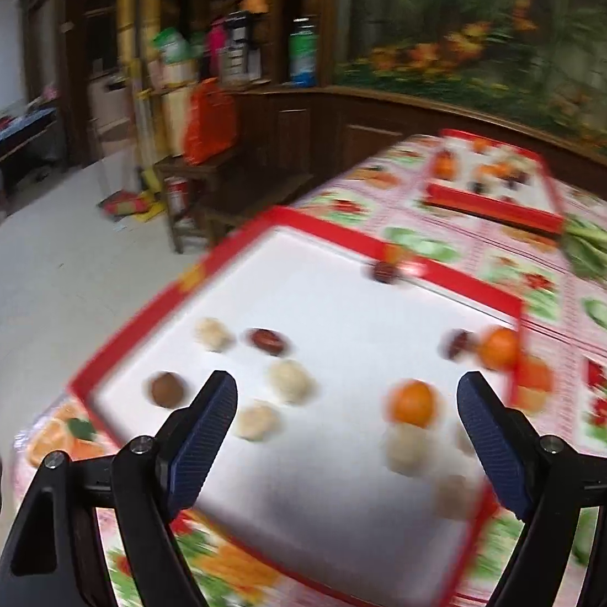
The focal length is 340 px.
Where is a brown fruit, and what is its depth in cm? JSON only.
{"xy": [269, 342], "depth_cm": 22.9}
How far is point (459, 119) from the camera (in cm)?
112.4
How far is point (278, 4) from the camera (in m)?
1.071
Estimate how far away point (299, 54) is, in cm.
118.0
